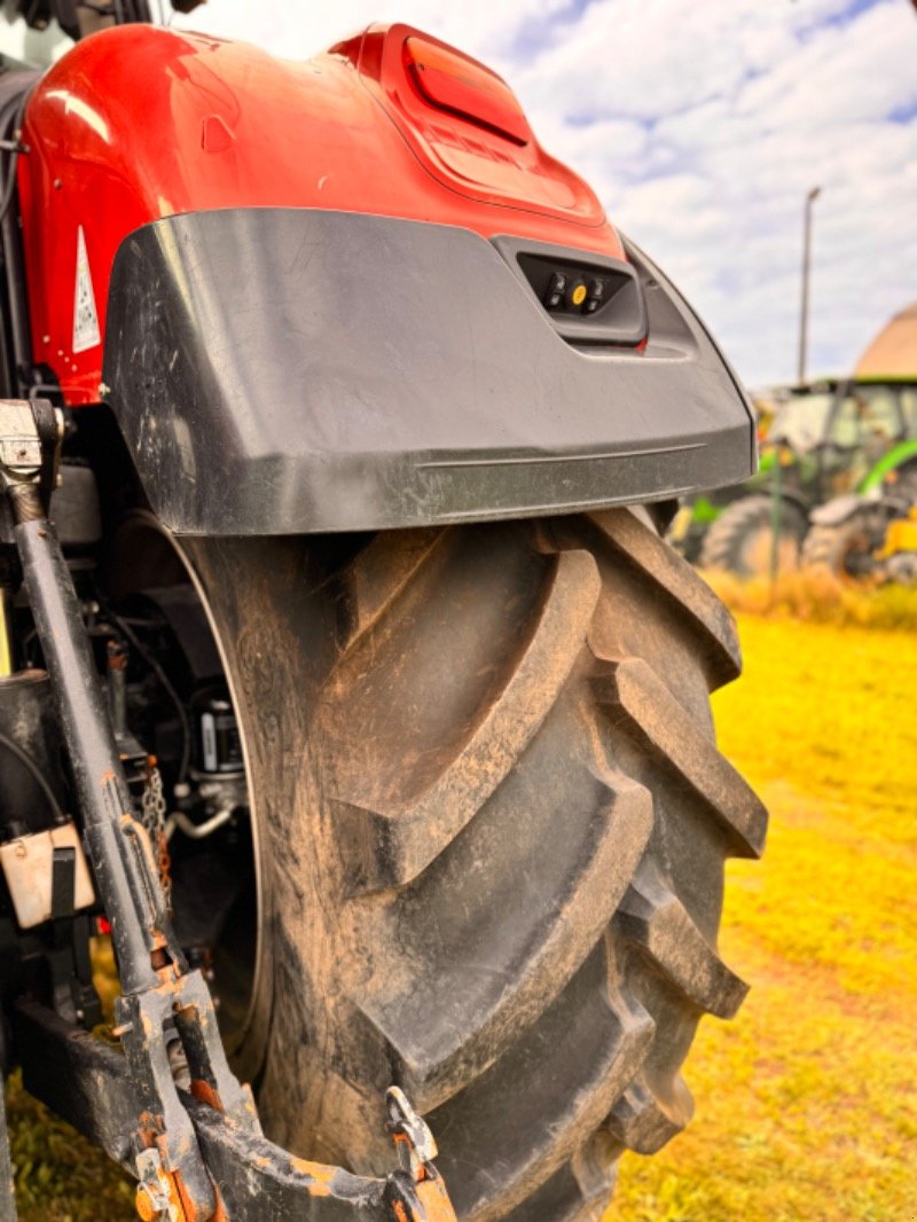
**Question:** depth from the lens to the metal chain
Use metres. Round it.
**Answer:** About 1.9 meters

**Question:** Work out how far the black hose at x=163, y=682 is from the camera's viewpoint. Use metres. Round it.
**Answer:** About 2.2 meters

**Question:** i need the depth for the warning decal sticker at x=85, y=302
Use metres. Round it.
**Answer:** About 1.8 meters

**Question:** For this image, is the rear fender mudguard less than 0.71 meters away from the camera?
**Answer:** No

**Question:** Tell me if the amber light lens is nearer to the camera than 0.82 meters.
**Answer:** No

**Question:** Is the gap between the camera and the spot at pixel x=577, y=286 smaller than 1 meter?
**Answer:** No

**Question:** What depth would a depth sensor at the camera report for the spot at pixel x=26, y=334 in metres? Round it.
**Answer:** About 2.1 meters

